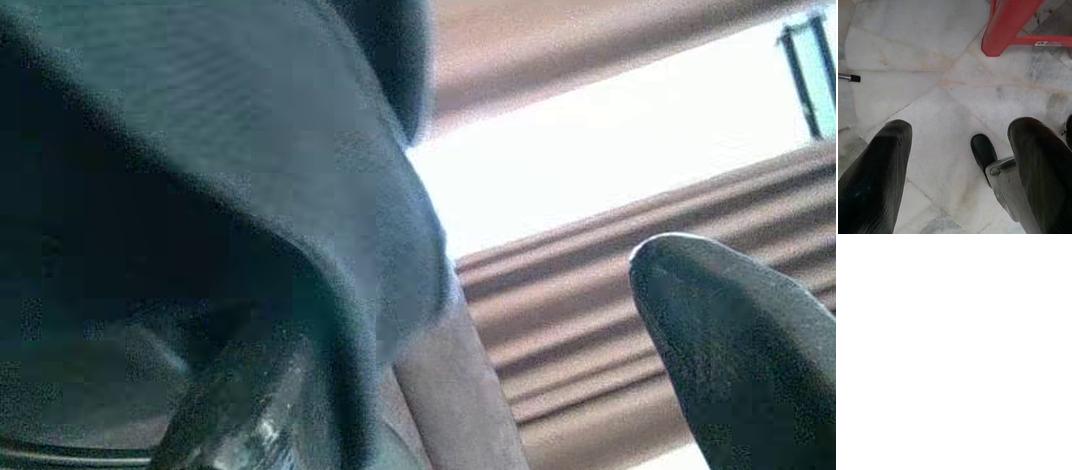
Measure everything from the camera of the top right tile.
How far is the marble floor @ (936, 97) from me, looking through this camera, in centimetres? In this image, the depth of the marble floor @ (936, 97) is roughly 67 centimetres.
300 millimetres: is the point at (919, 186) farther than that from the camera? Yes.
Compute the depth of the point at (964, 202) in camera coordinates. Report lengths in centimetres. The point at (964, 202) is at a depth of 67 centimetres.
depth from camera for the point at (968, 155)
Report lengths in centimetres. The point at (968, 155) lies at roughly 67 centimetres from the camera.
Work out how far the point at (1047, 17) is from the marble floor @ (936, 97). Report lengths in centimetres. A string stretched from the point at (1047, 17) to the marble floor @ (936, 97) would measure 45 centimetres.
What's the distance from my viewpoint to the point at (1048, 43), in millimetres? Measured from the camera, the point at (1048, 43) is 549 millimetres away.
